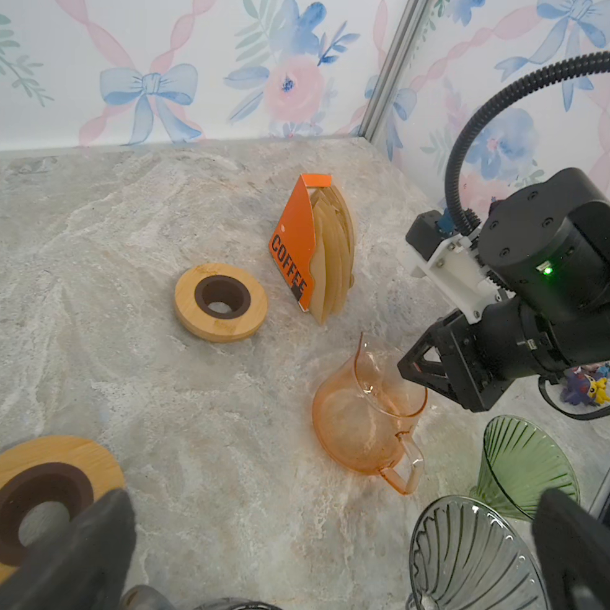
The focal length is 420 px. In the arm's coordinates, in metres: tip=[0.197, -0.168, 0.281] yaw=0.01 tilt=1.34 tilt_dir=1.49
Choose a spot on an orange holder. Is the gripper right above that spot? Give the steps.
Orange holder: at (292, 237)
Spot straight below the gripper: below the image
Offset right in the image ≈ 0.023 m
Offset up in the image ≈ 0.390 m
Image right, in the arm's axes = (cos(yaw), sin(yaw)) = (cos(0.01), sin(0.01)) = (1.000, 0.010)
Image up, in the arm's axes = (-sin(yaw), cos(yaw)) = (-0.010, 1.000)
Move = offset right × image right + offset up × image up = 0.023 × (1.000, 0.010) + 0.390 × (-0.010, 1.000) = (0.019, 0.390) m
New position = tip + move = (0.197, -0.168) + (0.019, 0.390) = (0.216, 0.222) m
Length of the move = √(0.019² + 0.390²) = 0.390 m
Lined up (within 0.02 m)? 0.390 ≥ 0.02, so no
